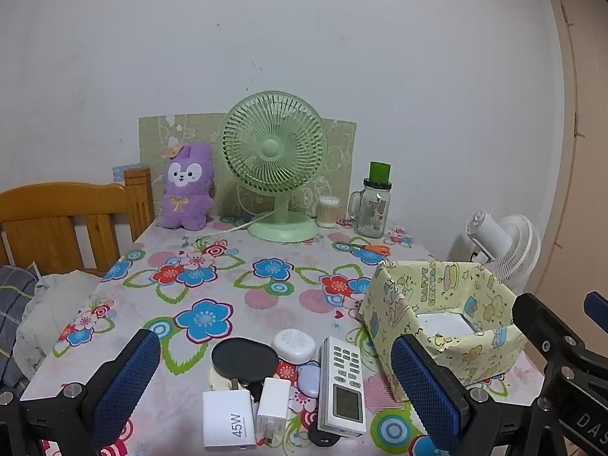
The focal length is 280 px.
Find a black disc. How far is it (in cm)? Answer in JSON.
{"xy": [322, 439], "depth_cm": 21.4}
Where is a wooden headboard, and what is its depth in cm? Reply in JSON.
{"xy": [35, 216], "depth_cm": 67.0}
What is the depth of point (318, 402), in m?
0.244
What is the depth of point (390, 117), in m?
0.669
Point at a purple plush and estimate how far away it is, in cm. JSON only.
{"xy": [189, 173], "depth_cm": 63.5}
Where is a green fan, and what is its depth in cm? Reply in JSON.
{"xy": [272, 140], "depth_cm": 48.6}
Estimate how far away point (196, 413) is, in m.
0.239
